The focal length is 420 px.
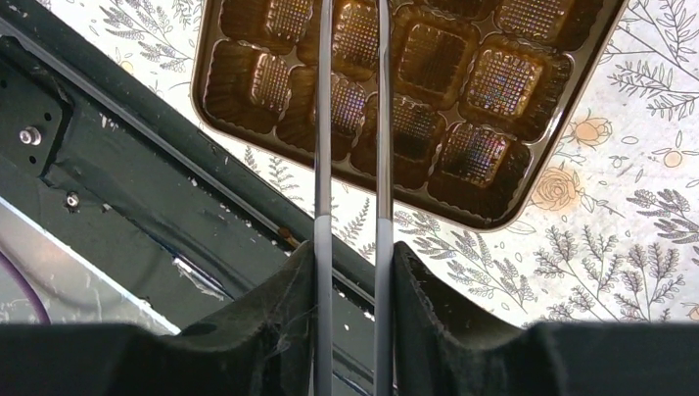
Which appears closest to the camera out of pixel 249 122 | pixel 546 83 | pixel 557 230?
pixel 546 83

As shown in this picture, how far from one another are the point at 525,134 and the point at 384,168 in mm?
110

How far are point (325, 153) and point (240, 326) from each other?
0.08 m

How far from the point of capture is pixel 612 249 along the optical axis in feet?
0.84

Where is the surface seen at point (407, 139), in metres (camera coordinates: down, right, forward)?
(-0.035, 0.035, 0.252)

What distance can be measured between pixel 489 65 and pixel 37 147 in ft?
1.08

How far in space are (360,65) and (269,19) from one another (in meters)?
0.06

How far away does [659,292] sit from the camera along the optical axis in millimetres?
256

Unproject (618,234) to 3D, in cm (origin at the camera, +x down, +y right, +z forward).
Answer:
(2.2, 16.3, 25.2)

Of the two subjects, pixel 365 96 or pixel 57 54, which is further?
pixel 57 54

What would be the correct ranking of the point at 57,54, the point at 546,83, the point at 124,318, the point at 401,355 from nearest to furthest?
the point at 401,355 < the point at 546,83 < the point at 57,54 < the point at 124,318

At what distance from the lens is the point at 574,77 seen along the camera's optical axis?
0.600ft

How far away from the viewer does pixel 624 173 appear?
24.1 cm

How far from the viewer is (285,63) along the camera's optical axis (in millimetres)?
247

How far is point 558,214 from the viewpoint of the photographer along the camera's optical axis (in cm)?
25.7

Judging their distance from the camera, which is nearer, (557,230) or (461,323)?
(461,323)

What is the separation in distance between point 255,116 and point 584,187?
19.7 centimetres

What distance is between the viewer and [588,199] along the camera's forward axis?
0.821 feet

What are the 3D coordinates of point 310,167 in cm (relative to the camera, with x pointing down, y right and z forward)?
(-1.7, -2.1, 22.8)

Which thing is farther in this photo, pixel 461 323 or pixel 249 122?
pixel 249 122

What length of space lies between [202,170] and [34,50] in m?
0.15

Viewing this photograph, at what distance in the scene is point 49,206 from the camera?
1.117ft

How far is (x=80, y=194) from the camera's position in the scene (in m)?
0.33
